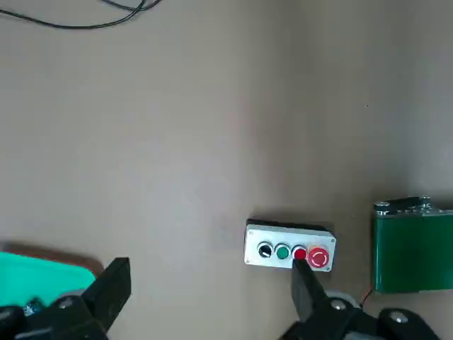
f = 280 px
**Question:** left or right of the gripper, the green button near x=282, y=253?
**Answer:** right

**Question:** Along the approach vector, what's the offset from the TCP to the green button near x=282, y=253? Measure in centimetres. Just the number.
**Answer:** 34.7

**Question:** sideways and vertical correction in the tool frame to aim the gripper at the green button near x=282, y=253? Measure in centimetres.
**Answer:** right by 10.5; down by 14.3

